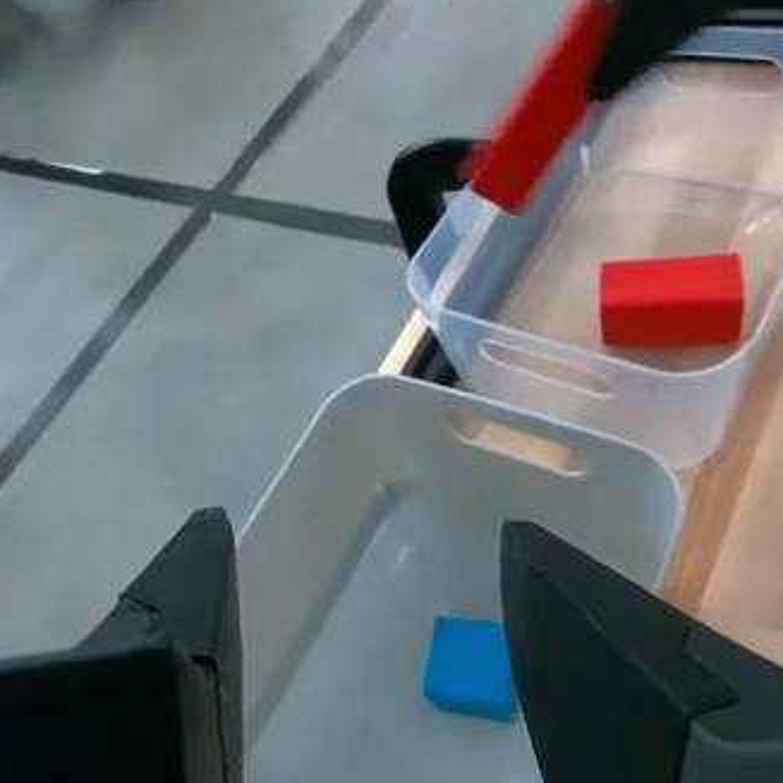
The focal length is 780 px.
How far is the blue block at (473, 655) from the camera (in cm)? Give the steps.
Actual size: about 3.3 cm
Endpoints: (468, 714), (477, 621)
Apparent size = sqrt((477 - 468)^2 + (714 - 621)^2) = 93 px
Depth = focal length * actual size / apparent size = 780 * 3.3 / 93 = 27.7 cm
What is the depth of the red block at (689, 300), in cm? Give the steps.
Actual size: about 5.8 cm
Endpoints: (602, 306), (743, 297)
Apparent size = sqrt((743 - 602)^2 + (306 - 297)^2) = 141 px
Depth = focal length * actual size / apparent size = 780 * 5.8 / 141 = 32.1 cm
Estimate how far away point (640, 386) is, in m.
0.28
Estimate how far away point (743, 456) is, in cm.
32.6
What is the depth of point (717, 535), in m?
0.31
